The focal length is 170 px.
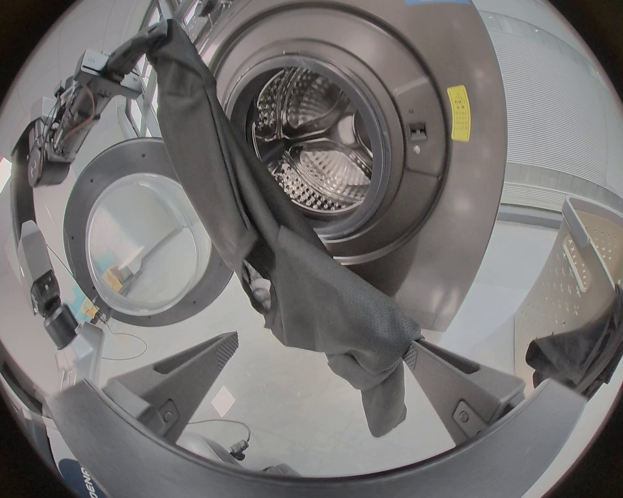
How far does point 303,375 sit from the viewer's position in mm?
409

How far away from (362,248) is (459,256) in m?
0.164

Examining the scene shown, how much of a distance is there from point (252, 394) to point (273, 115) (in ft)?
2.906

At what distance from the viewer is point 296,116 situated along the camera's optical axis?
46.6 centimetres

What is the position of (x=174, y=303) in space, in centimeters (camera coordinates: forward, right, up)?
(33.7, -34.5, -13.8)

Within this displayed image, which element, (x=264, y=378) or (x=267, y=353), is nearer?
(x=264, y=378)

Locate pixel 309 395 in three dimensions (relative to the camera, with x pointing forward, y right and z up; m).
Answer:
(0.361, -0.007, -0.394)

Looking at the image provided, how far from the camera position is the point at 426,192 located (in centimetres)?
18.0

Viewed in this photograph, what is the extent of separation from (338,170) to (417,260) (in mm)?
407

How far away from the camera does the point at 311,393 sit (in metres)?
0.363

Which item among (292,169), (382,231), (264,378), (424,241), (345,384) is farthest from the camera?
(292,169)

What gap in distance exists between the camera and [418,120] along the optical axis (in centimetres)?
13.4

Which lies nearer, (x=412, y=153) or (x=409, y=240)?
(x=412, y=153)

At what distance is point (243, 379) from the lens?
1.448 feet

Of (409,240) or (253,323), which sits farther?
(253,323)

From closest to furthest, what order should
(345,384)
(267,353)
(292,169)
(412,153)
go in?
(412,153), (345,384), (267,353), (292,169)

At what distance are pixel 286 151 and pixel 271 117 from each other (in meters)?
0.138

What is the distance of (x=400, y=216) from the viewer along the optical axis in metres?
0.225

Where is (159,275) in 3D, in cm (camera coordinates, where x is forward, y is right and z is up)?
(31.8, -37.1, -6.7)

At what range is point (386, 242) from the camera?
268 mm

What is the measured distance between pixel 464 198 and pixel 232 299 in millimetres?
870

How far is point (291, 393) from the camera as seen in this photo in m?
0.377

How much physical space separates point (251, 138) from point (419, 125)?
35.2cm
